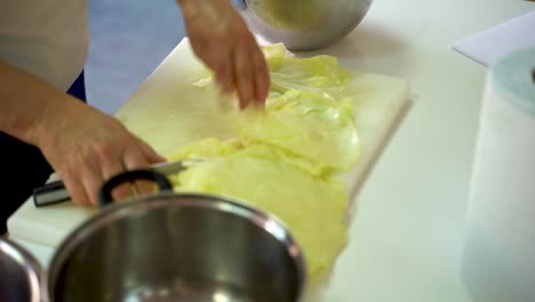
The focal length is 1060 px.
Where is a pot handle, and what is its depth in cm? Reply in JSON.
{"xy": [129, 179], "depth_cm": 131.3}
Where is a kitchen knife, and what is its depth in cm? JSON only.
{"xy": [63, 193], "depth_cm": 144.2}
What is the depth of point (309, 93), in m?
1.650
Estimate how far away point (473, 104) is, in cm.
169.6
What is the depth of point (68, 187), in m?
1.431
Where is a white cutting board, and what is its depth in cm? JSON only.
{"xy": [197, 118], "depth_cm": 162.7}
